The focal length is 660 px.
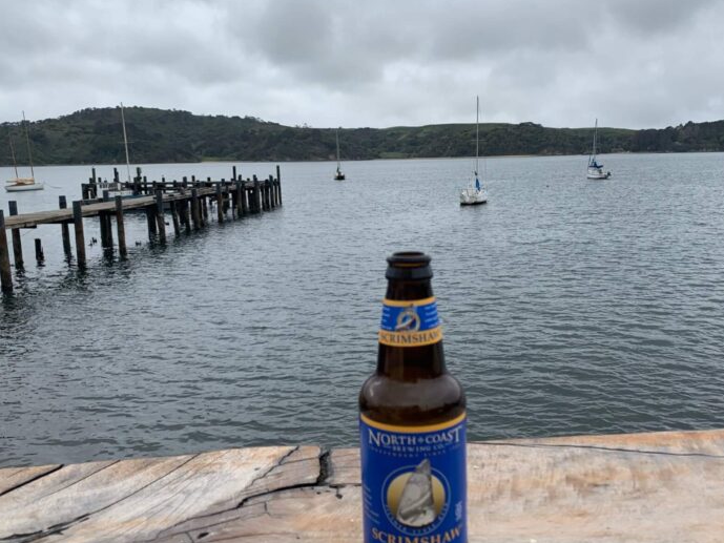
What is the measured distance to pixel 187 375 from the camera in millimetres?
16204

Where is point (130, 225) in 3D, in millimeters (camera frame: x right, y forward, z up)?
(-19859, 57454, 3964)

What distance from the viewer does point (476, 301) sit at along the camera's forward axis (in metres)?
22.5

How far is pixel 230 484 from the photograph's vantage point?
2.58m

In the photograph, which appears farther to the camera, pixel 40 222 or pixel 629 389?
pixel 40 222

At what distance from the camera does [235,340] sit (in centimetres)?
1895

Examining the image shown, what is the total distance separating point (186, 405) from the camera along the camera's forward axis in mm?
14421

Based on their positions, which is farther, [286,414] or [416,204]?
[416,204]

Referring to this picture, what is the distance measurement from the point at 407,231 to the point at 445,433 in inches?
1815

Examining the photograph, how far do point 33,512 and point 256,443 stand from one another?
32.3 ft

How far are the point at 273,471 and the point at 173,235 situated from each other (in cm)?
4435

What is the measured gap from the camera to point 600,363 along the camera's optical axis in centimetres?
1582

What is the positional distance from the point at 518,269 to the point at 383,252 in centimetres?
940

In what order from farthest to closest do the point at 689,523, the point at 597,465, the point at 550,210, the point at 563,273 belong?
1. the point at 550,210
2. the point at 563,273
3. the point at 597,465
4. the point at 689,523

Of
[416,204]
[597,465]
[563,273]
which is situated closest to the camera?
[597,465]

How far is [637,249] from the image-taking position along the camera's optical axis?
33243 millimetres

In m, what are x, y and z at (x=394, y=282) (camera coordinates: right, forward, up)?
(0.10, 1.92, -0.03)

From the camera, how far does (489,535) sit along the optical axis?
2.15m

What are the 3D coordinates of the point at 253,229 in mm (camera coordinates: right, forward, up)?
(-7909, 48567, 3071)

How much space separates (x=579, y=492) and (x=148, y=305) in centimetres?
2286

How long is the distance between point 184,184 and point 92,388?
41.3 metres

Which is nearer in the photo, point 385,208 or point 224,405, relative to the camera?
point 224,405

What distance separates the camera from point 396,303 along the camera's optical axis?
190 centimetres
